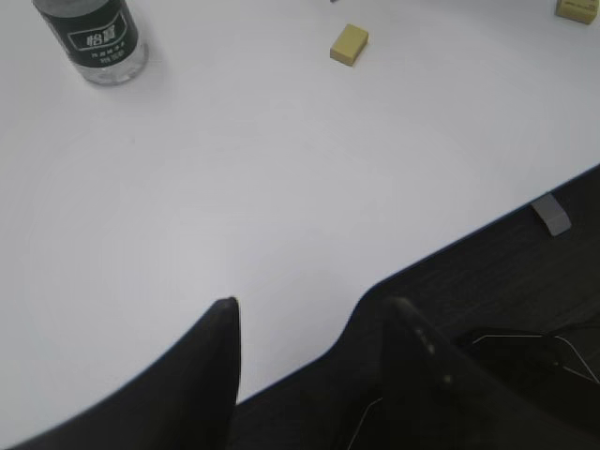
Does moving the bottle seen at (x=97, y=32) rightward, as the camera sees it, eat into the gap between it and the yellow eraser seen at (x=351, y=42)? yes
If a tape measure were stretched from the yellow eraser to the bottle seen at (x=97, y=32), which way would it unroll in the image, left or right? left
